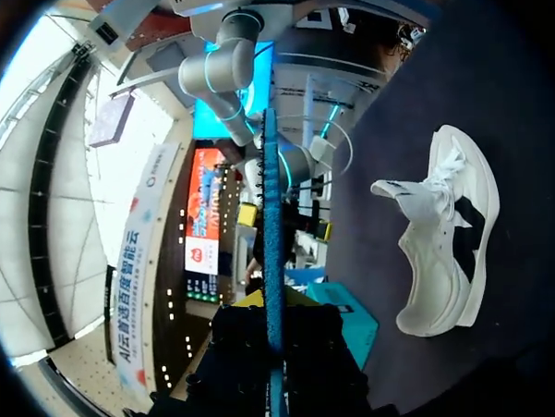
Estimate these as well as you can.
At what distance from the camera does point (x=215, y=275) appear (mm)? Relative to the camera, point (x=215, y=275) sits at a depth of 5908mm.
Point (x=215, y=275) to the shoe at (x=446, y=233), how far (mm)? As the crow flies, point (x=215, y=275) to the shoe at (x=446, y=233) is 6528mm.
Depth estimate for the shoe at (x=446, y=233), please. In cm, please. The shoe at (x=446, y=233) lies at roughly 14.7cm from the camera.
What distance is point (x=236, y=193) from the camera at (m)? Point (x=236, y=193) is at a depth of 6.131m.
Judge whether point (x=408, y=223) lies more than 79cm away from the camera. No
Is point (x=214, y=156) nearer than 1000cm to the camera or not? Yes
